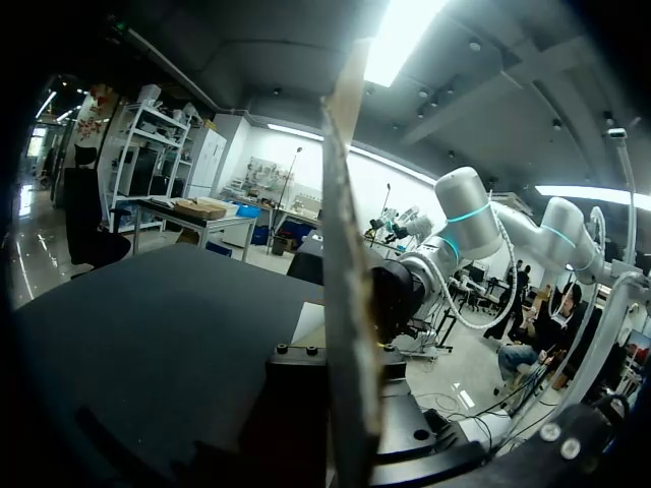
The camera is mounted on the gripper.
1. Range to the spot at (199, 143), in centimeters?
Close to 275.3 cm.
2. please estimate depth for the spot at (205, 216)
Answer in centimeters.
Roughly 115.9 cm.
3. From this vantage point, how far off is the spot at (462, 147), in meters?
Roughly 3.571 m.
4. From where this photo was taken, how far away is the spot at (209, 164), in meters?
Maybe 3.242 m.
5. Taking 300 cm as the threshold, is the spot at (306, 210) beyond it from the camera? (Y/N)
Y
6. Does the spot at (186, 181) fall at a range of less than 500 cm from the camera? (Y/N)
Y
